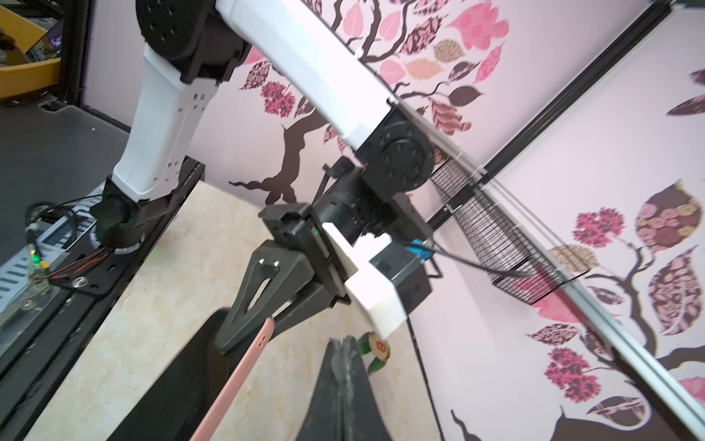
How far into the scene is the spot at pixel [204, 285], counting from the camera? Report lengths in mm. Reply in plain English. Along the camera's viewing axis, the spot at pixel [204, 285] is 475 millimetres out.
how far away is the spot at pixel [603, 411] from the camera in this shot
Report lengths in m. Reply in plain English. Looking through the camera, the spot at pixel [603, 411] is about 0.467 metres away.
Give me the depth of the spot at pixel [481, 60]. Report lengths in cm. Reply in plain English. The spot at pixel [481, 60] has a depth from the camera of 62.8 centimetres.
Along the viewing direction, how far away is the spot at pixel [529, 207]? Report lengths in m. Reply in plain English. The estimated depth of the spot at pixel [529, 207] from the camera is 0.677 metres.
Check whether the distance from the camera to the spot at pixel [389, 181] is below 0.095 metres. No.
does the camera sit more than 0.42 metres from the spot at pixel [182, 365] No.
